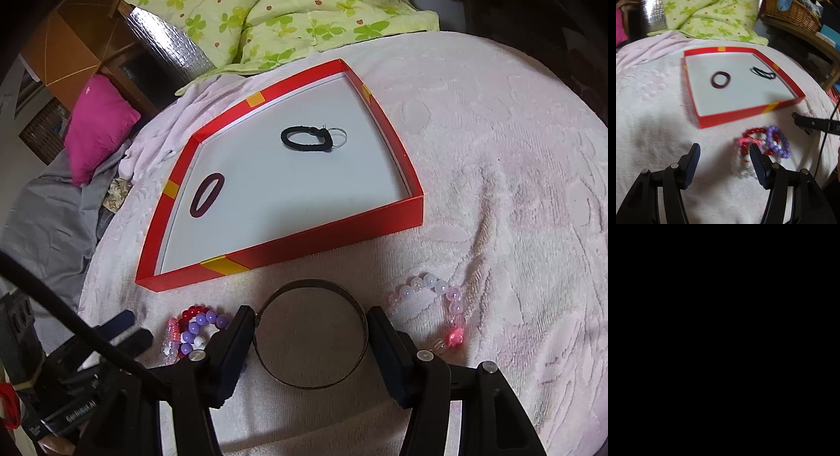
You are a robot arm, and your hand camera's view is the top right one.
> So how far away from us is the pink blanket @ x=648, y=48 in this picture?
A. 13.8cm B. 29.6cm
B
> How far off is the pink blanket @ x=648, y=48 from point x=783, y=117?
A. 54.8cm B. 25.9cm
A
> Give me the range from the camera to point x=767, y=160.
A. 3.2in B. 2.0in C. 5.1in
A
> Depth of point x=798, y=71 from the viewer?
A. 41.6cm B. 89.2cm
A
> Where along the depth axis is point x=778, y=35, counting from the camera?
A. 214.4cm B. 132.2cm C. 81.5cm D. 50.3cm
C
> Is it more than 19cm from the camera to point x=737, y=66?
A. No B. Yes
B
